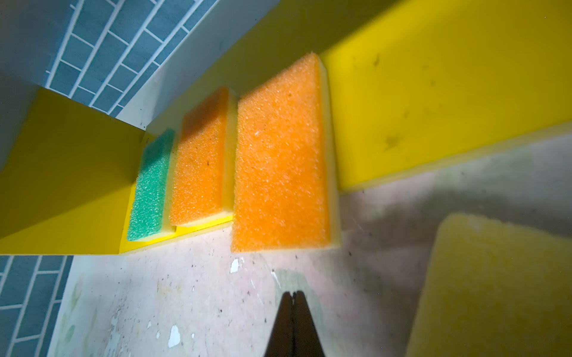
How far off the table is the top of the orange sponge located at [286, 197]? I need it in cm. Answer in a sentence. It reaches 3.4 cm.
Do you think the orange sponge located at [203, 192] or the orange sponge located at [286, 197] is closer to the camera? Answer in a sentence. The orange sponge located at [286, 197] is nearer the lens.
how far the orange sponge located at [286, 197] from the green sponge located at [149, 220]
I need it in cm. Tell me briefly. Approximately 17.7 cm.
